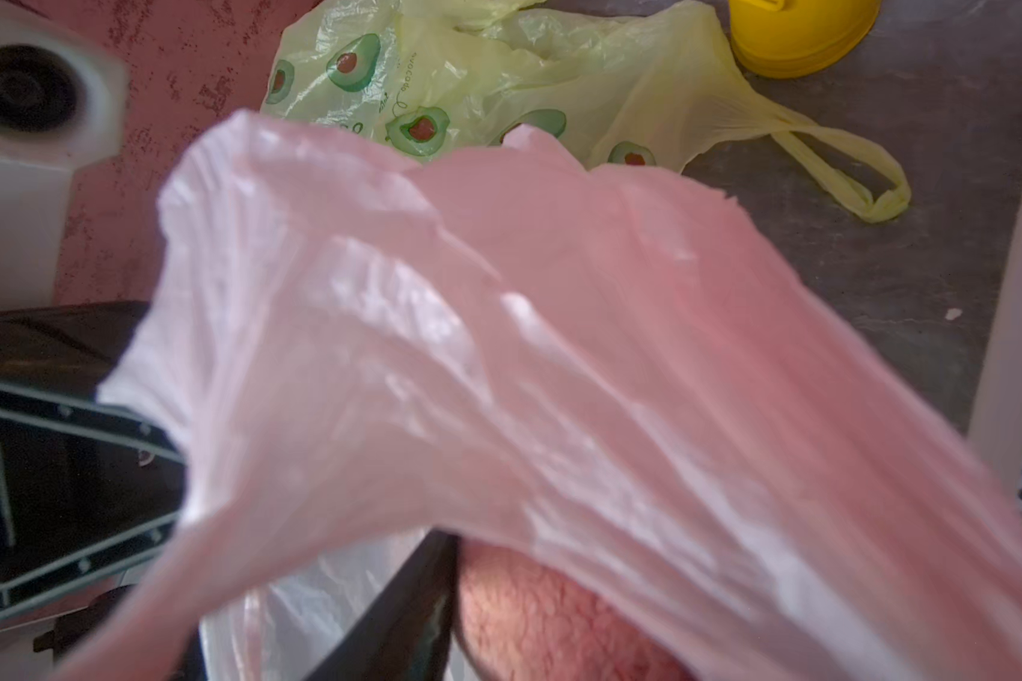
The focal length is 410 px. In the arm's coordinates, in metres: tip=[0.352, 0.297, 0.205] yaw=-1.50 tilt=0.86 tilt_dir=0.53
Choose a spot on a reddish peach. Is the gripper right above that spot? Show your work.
Reddish peach: at (549, 621)
Spot straight below the gripper: (572, 544)
Gap right in the picture ≈ 0.005 m (as if seen from straight overhead; perspective puts the point's pixel left of the landing spot)
Gap up in the picture ≈ -0.007 m
Picture right, in the arm's axes = (cos(yaw), sin(yaw)) = (cos(-1.50), sin(-1.50)) = (0.071, -0.997)
Picture up, in the arm's axes = (-sin(yaw), cos(yaw)) = (0.997, 0.071)
Move = gap right * picture right + gap up * picture up = 0.005 * (0.071, -0.997) + (-0.007) * (0.997, 0.071) = (-0.007, -0.005) m
Target = tip + move = (0.352, 0.297) + (-0.007, -0.005) = (0.345, 0.292) m
Length of the move = sqrt((-0.007)^2 + (-0.005)^2) = 0.009 m
Lined up (within 0.02 m)? 0.009 < 0.02, so yes
